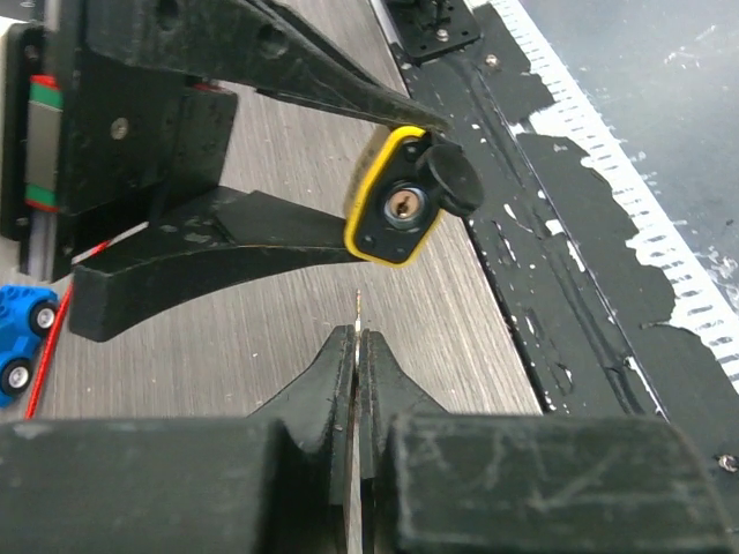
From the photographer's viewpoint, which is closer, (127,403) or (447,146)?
(447,146)

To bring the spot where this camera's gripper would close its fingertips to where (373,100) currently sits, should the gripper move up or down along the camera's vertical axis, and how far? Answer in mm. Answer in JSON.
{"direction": "up", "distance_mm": 75}

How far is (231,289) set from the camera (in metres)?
0.386

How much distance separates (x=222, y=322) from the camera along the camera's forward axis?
0.373 m

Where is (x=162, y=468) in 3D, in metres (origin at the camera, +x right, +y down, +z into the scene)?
(-0.013, 0.012, 0.032)

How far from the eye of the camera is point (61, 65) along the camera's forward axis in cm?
10.2

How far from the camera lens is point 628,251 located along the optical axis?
337mm

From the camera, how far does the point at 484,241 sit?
0.364 m

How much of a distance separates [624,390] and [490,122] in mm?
233

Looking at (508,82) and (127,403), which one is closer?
(127,403)

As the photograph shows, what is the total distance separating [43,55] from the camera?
0.107 metres

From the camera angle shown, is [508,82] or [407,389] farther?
[508,82]

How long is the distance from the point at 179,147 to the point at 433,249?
0.780 ft

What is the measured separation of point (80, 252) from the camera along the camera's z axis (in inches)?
5.39

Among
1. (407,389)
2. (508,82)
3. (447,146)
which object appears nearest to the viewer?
(407,389)

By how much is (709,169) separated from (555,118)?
0.378ft

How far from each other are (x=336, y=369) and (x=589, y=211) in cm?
30.5

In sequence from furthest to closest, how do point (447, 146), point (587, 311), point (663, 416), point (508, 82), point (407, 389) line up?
point (508, 82), point (587, 311), point (663, 416), point (447, 146), point (407, 389)

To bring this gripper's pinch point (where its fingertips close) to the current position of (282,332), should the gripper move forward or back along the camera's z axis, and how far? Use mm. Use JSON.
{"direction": "forward", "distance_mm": 212}

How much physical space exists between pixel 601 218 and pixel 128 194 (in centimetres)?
31.2

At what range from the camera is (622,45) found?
424mm

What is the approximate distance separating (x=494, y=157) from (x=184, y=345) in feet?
0.920

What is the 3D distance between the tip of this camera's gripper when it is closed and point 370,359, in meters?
0.033

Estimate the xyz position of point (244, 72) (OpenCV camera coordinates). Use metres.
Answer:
(-0.033, -0.053, 0.129)

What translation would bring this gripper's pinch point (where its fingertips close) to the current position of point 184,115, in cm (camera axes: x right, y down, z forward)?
(-5.4, -6.9, 0.6)

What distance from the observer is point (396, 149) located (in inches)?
6.51

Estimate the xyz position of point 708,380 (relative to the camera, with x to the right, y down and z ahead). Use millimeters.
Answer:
(198, 60, 291)
